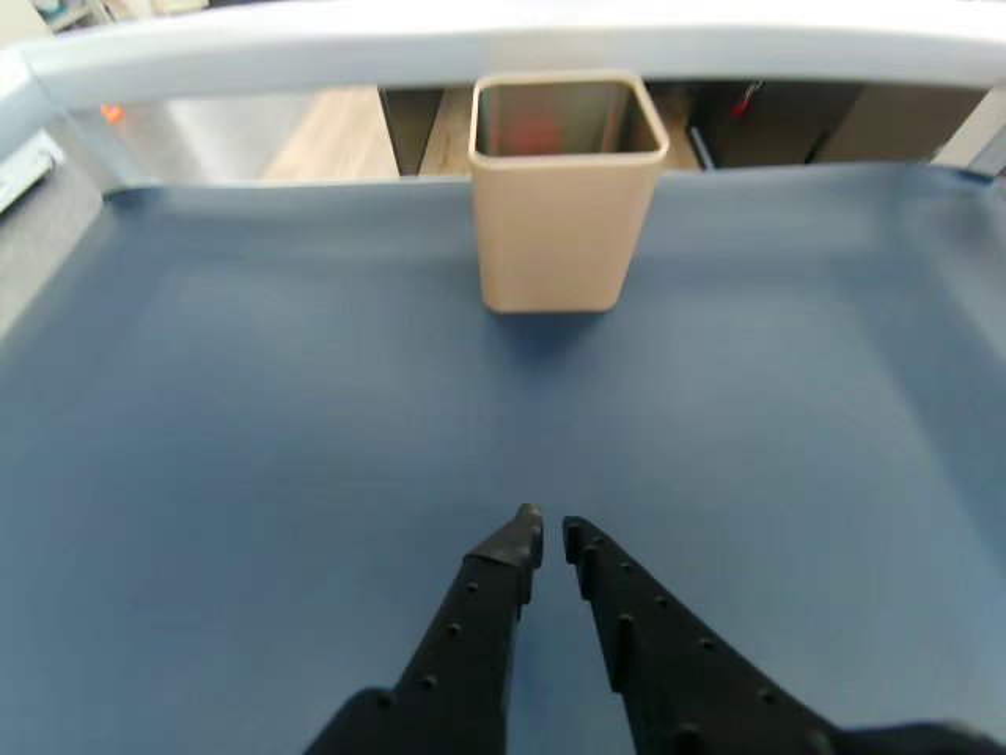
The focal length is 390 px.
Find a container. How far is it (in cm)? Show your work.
Pixel: (543, 219)
Edges: (473, 194), (653, 190)
Apparent size = sqrt((653 - 473)**2 + (194 - 190)**2) = 180 px
Actual size ~ 7.6 cm
Distance from the camera = focal length * actual size / apparent size = 390 * 7.6 / 180 = 16.5 cm
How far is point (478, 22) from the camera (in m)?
0.21
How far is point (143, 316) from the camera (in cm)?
24.0
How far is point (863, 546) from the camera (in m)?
0.17
